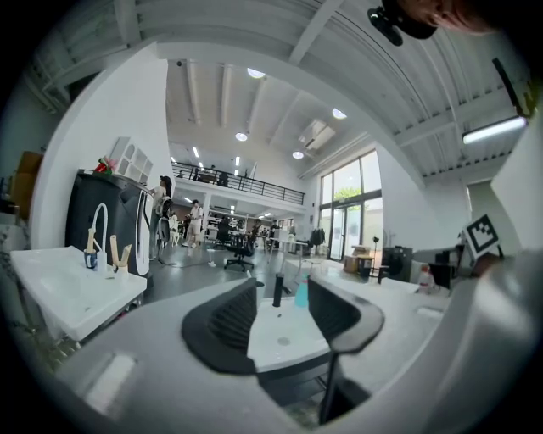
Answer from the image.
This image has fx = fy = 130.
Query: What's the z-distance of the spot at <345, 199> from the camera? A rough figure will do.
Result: About 470 cm.
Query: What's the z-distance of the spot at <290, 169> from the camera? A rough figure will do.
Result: About 688 cm.
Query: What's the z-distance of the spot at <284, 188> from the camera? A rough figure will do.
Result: About 665 cm.
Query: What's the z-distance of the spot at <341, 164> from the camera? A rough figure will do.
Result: About 494 cm.
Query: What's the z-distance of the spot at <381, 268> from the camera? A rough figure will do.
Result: About 97 cm.
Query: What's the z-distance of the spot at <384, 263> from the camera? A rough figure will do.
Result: About 230 cm.
